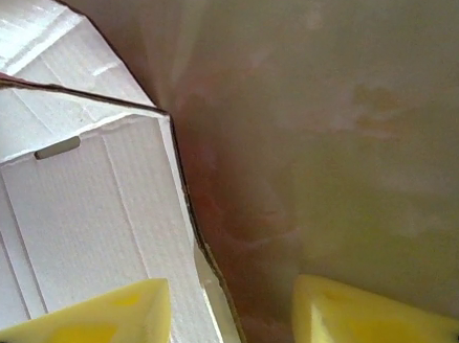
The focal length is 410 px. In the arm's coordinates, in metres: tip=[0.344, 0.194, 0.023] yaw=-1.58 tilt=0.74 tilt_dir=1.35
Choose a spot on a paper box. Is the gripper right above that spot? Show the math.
Paper box: pixel (78, 215)
Where the gripper would land: (257, 274)
Gap right in the picture ≈ -0.080 m
Gap up in the picture ≈ -0.009 m (measured parallel to the ground, though from here the point appears above the landing spot)
Picture right, in the arm's axes = (cos(yaw), sin(yaw)) = (cos(-1.58), sin(-1.58)) = (-0.009, -1.000)
Picture up, in the arm's axes = (-sin(yaw), cos(yaw)) = (1.000, -0.009)
Move = gap right × picture right + gap up × picture up = -0.080 × (-0.009, -1.000) + (-0.009) × (1.000, -0.009) = (-0.008, 0.080) m
Goal = tip + move = (0.344, 0.194) + (-0.008, 0.080) = (0.336, 0.274) m
Distance to move = √((-0.008)² + 0.080²) = 0.080 m
Lined up (within 0.02 m)? 0.080 ≥ 0.02, so no
